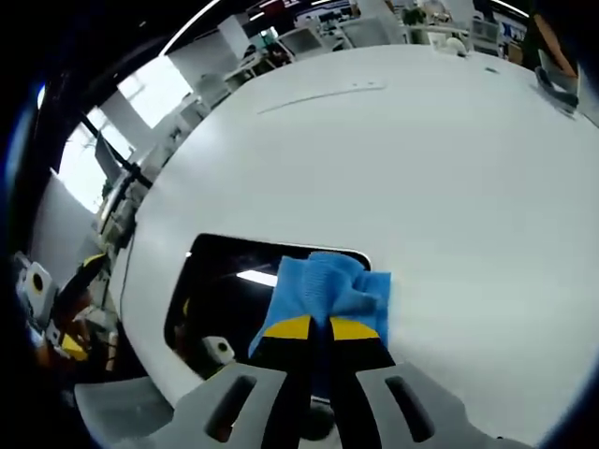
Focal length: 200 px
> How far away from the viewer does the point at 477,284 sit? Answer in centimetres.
10.3 centimetres
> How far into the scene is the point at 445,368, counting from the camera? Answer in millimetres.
84 millimetres
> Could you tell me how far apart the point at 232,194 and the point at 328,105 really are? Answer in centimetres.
22.7 centimetres
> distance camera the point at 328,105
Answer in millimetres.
302 millimetres
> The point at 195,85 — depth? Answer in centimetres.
227.0 centimetres
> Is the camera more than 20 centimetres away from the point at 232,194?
Yes
